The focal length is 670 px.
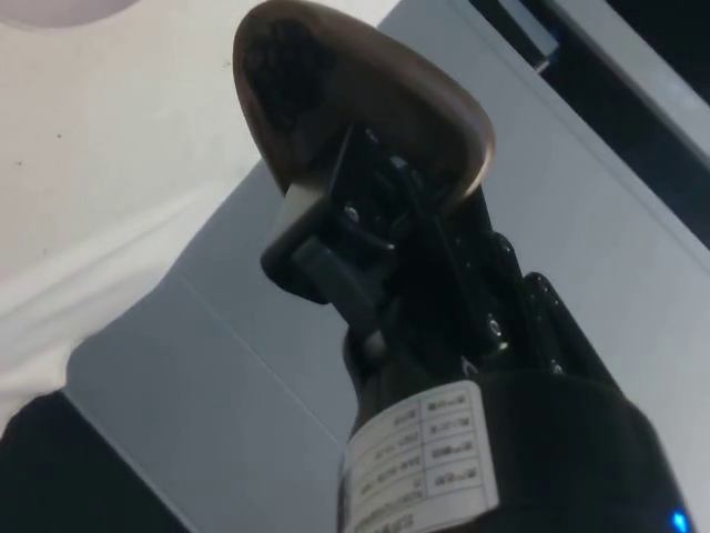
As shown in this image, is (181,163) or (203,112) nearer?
(203,112)

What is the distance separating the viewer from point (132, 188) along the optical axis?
59.9 centimetres

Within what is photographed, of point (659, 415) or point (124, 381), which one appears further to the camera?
point (124, 381)

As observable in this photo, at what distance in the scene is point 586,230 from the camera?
1394mm

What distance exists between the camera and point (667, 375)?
1413 mm

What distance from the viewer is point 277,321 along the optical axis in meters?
1.518

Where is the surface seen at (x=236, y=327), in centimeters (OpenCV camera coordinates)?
(-27.4, 11.1, 153.8)

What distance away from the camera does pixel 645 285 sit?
4.574 ft

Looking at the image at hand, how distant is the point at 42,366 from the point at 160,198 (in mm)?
306

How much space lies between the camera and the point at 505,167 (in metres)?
1.392

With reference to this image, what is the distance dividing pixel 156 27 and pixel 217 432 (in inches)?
50.94

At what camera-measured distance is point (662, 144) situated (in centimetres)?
166.5

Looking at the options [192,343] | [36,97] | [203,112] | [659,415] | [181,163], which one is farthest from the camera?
[192,343]

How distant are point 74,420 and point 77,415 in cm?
1.8

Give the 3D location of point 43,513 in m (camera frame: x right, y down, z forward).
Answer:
(-0.681, 0.511, 1.480)

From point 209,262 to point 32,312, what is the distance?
2.830ft

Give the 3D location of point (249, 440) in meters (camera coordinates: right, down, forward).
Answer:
(-0.253, 0.380, 1.589)

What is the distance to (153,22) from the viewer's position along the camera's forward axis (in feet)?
1.393

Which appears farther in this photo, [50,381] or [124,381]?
[124,381]

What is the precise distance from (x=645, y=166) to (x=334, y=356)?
0.900 meters

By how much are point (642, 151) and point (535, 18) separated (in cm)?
46.9

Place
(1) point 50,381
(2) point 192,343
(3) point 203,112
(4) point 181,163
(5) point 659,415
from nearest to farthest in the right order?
(3) point 203,112 → (4) point 181,163 → (1) point 50,381 → (5) point 659,415 → (2) point 192,343

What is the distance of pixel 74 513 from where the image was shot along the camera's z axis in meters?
1.523
